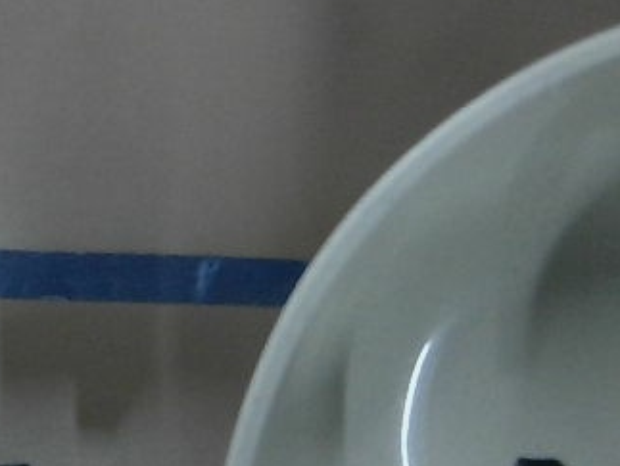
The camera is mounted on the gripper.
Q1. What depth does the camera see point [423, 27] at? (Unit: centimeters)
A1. 18.9

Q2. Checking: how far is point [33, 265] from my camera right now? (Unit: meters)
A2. 0.184

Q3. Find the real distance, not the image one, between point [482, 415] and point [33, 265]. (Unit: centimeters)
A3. 9.9

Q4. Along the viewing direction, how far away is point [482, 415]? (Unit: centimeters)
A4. 19.6

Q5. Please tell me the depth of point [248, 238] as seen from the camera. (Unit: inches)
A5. 7.5

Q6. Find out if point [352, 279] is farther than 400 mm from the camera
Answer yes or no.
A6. No

